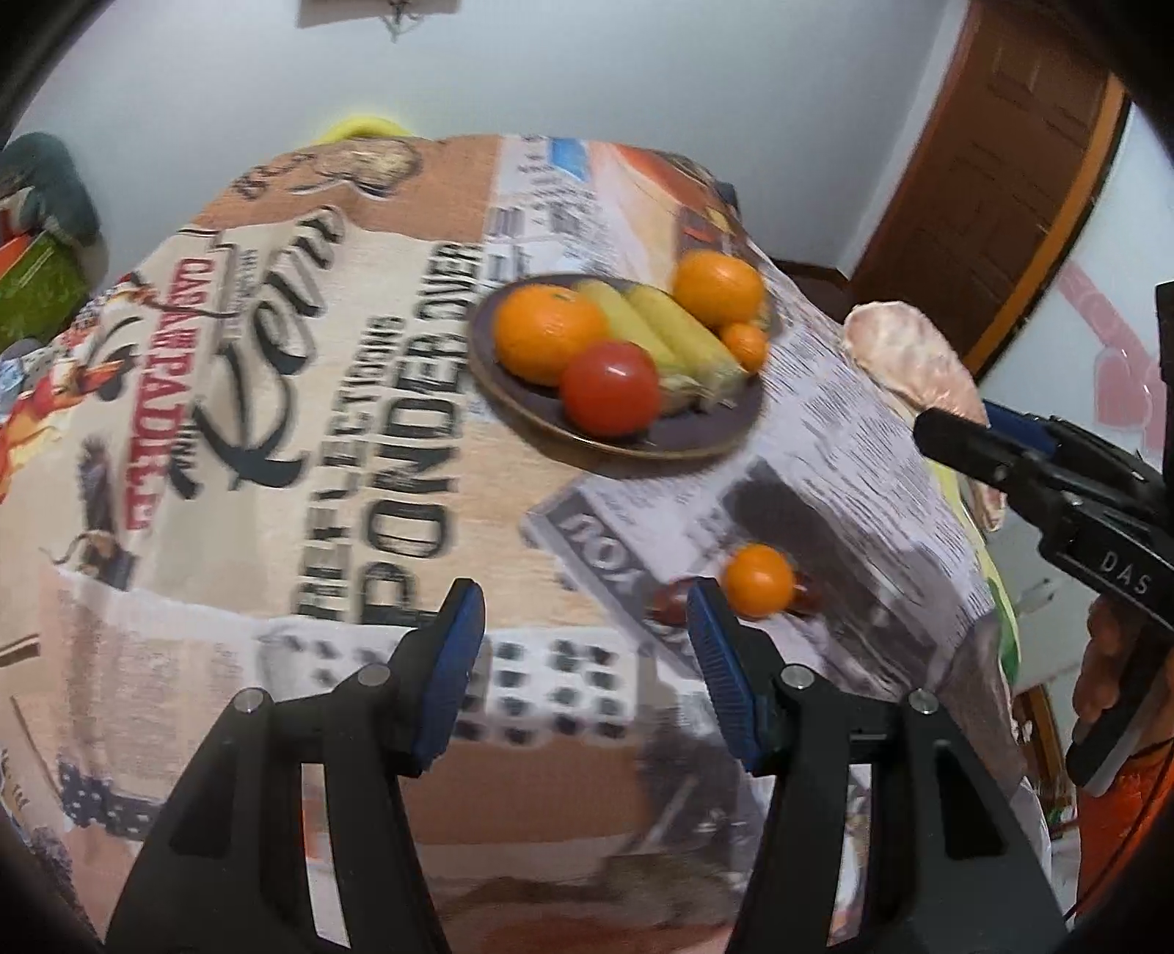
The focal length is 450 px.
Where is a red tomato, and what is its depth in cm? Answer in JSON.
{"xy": [609, 389], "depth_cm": 20.0}
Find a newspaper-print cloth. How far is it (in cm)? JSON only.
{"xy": [258, 461], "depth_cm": 18.6}
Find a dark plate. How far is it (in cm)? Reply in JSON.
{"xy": [690, 435], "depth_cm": 24.6}
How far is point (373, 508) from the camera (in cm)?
18.7
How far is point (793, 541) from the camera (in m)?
0.228
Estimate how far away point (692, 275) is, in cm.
27.3
